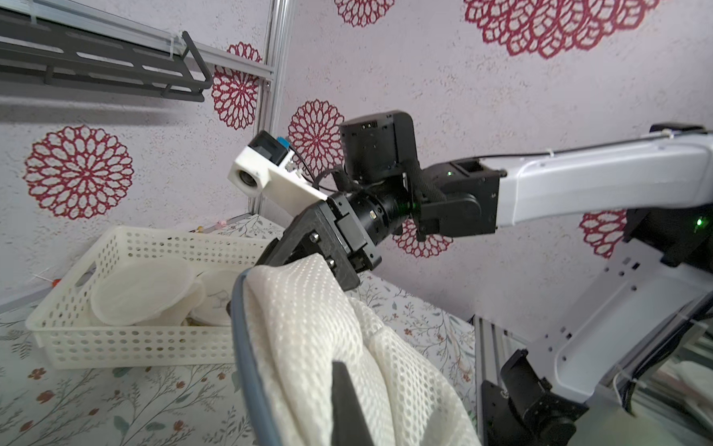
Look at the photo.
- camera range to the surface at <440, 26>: 24.1 inches
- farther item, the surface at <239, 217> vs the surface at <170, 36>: the surface at <239, 217>
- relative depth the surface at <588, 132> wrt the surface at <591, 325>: 8.7 inches
